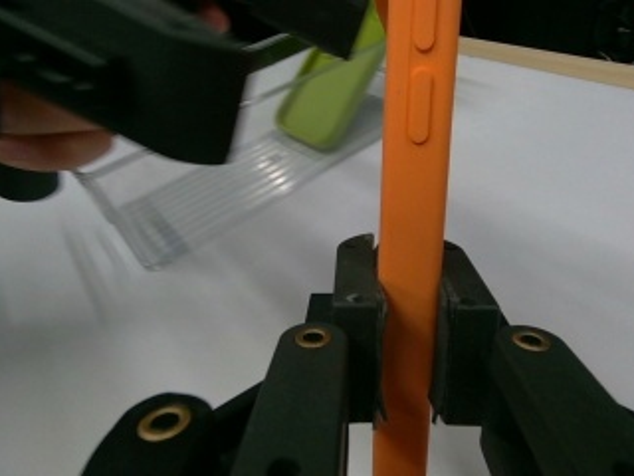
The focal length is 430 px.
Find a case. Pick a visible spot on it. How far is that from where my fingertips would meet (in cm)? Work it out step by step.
Where the fingertips would meet: at (388, 263), depth ~ 11.2 cm
Case: at (413, 187), depth ~ 7.4 cm
Ahead = object depth - fingertip depth = 7.4 - 11.2 = -3.8 cm
Right of the fingertips ~ 0.1 cm
Down from the fingertips ~ -1.5 cm
Straight-line distance = sqrt(ahead**2 + right**2 + down**2) = sqrt((-3.8)**2 + 0.1**2 + (-1.5)**2) = 4.1 cm
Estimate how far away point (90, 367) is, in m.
0.220
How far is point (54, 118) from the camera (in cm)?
12.8
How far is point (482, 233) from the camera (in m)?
0.249
